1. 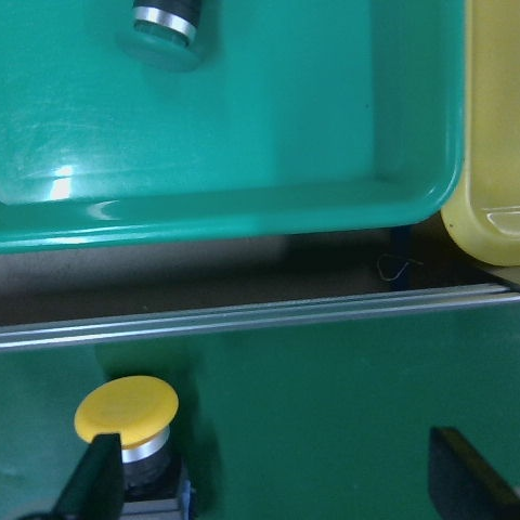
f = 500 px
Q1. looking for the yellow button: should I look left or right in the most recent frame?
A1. left

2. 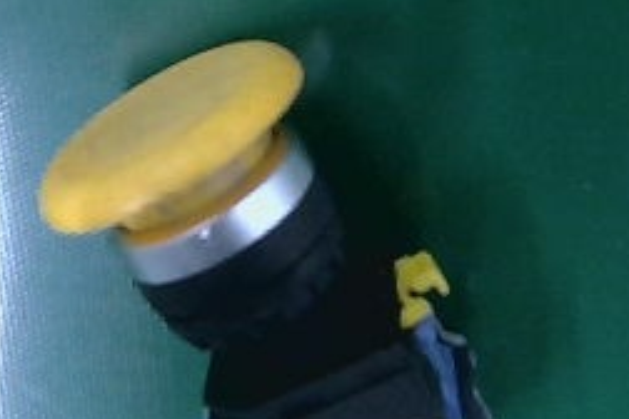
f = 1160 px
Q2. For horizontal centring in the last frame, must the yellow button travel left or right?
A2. right

